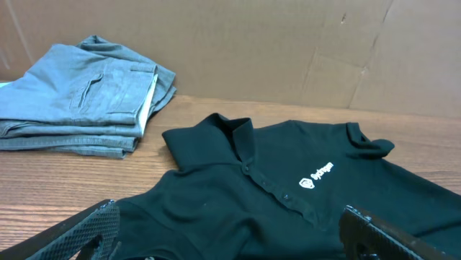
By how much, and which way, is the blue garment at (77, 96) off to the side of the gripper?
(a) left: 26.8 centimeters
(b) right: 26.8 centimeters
a
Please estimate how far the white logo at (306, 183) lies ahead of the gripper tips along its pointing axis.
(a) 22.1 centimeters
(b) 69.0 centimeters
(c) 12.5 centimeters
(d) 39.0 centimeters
a
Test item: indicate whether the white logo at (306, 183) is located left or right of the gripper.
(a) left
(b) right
b
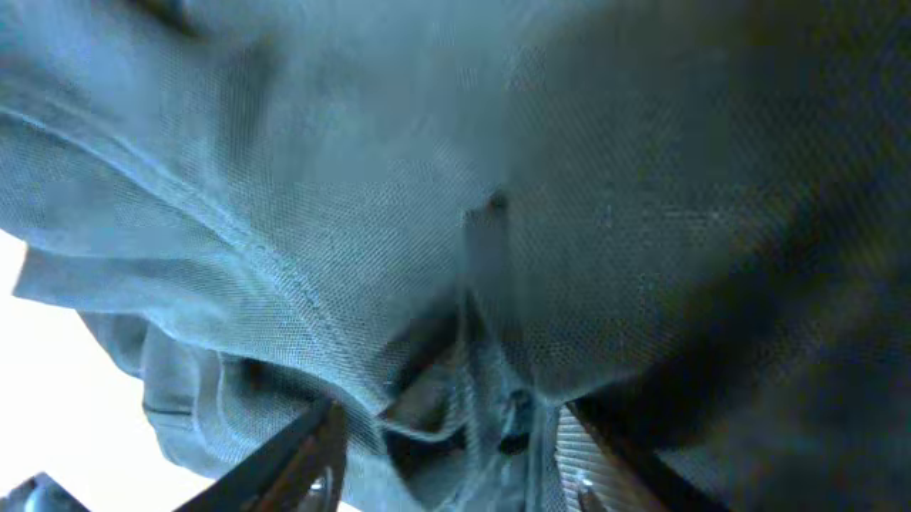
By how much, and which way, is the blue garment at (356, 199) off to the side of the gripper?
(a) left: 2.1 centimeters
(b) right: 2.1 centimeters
a
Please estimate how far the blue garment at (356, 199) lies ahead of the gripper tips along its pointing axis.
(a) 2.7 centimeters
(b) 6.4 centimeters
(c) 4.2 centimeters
a
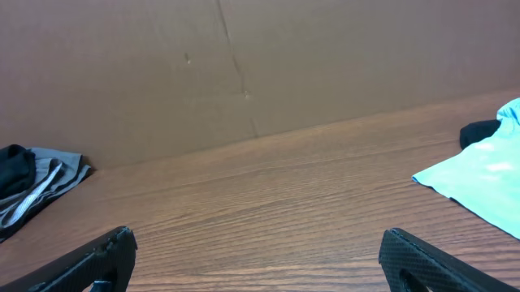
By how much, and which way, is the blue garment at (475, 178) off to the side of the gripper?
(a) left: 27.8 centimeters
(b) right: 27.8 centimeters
b
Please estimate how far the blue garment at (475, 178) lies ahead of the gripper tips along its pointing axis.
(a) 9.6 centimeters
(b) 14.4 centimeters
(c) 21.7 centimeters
c
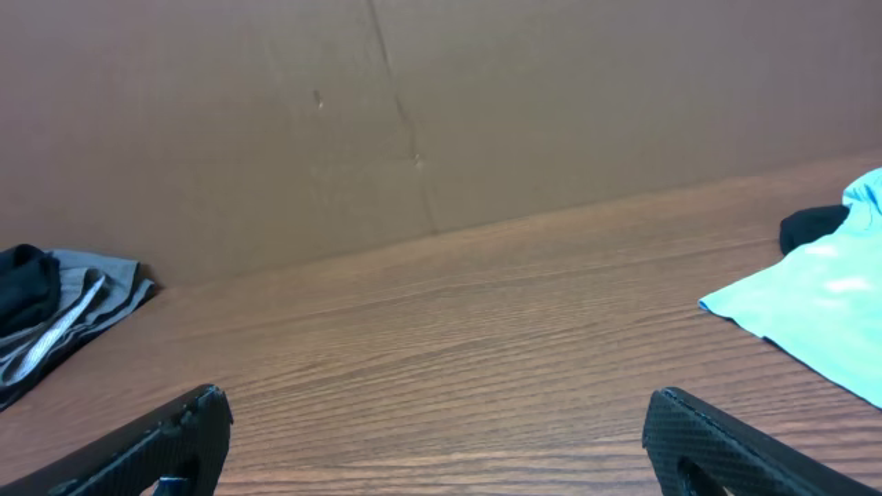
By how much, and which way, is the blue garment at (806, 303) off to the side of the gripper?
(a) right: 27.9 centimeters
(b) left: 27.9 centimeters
a
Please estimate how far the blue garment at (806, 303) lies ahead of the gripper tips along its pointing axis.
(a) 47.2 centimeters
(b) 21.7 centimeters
b
